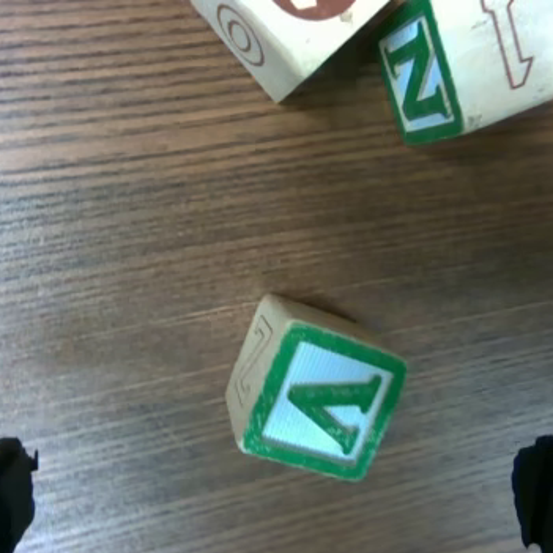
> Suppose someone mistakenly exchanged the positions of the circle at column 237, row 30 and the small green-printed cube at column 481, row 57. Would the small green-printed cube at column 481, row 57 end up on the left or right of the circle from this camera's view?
left
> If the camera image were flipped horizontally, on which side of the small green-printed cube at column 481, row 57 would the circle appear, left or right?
right
